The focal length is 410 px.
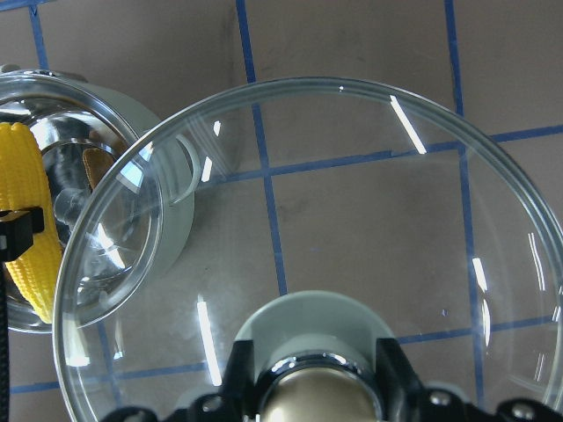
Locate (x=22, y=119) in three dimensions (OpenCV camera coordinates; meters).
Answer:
(-0.260, -0.088, 0.398)

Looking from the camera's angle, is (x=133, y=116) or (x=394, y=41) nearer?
(x=133, y=116)

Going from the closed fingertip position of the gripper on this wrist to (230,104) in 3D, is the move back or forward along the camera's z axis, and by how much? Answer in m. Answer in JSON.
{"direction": "forward", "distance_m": 0.024}

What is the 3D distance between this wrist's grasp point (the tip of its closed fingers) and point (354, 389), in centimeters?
3.4

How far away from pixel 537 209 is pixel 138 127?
1.058 feet

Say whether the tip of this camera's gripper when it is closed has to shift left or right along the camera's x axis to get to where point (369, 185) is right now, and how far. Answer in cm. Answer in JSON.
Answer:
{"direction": "right", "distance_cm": 8.9}

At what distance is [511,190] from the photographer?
0.176m

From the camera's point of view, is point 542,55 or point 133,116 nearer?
point 133,116

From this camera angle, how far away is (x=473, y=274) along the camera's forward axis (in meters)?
0.507

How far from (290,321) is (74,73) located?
1.517ft

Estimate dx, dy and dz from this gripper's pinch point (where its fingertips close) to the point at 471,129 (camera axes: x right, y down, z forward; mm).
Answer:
(65, -92, 6)

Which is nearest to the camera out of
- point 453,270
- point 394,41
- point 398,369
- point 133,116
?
point 398,369

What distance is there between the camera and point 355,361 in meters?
0.133

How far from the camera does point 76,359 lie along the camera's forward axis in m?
0.198

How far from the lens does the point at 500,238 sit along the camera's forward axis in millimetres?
498

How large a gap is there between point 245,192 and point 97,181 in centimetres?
16.7

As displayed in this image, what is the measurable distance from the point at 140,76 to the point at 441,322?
47.8 cm

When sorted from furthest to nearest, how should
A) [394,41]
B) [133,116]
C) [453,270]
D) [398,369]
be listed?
1. [453,270]
2. [394,41]
3. [133,116]
4. [398,369]

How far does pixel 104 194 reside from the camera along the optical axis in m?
0.189

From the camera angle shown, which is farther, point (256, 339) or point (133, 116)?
point (133, 116)

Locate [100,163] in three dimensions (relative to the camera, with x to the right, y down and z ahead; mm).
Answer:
(-205, -50, 447)

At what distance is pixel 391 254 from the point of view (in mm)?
505

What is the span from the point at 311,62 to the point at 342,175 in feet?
0.448

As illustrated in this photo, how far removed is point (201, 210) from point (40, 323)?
205 mm

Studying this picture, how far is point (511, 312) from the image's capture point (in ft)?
1.678

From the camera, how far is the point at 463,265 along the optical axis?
0.505m

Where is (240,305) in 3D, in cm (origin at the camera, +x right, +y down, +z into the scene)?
(-5.7, 12.0, 50.1)
